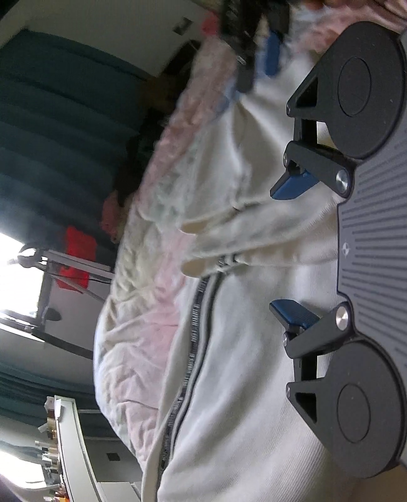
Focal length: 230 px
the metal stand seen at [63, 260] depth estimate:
1.0 m
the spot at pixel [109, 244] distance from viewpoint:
1.5 m
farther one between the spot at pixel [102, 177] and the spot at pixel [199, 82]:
the spot at pixel [102, 177]
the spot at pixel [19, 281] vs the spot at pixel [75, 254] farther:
the spot at pixel [19, 281]
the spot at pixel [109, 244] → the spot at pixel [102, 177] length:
0.5 m
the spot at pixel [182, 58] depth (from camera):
1.4 m
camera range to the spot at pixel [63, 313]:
1.4 m
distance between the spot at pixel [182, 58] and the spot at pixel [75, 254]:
1.7 m
